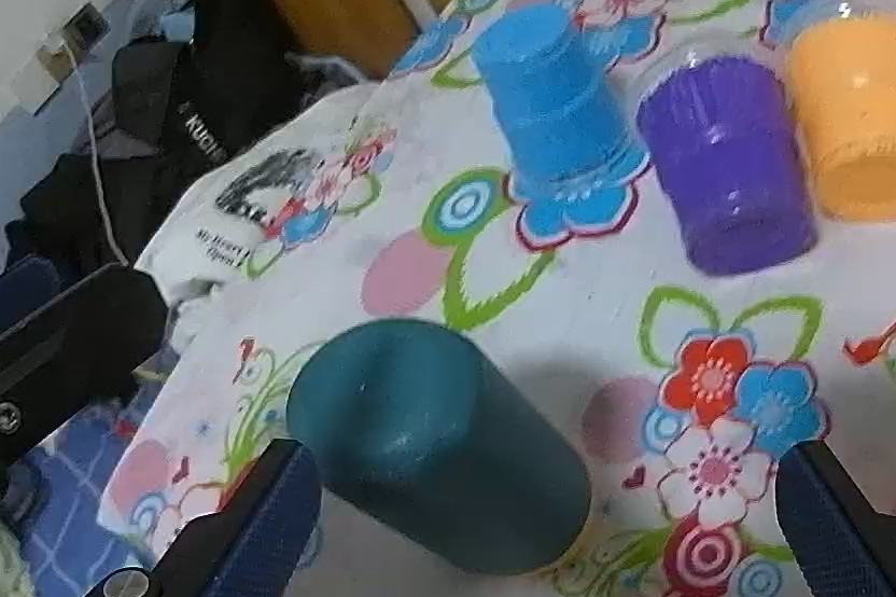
Q: Of the two upright gridlines in a rule-of-thirds overlay, which one, left or right, is more distant from the purple cup near [729, 170]?
A: left
Q: To touch the purple cup near [729, 170] and then the blue cup near [557, 115], should the gripper travel to the left or right?
A: left
Q: To crop this photo so the blue cup near [557, 115] is cut out but the orange cup near [863, 121] stays in, which side should be trimmed: right or left?
A: left
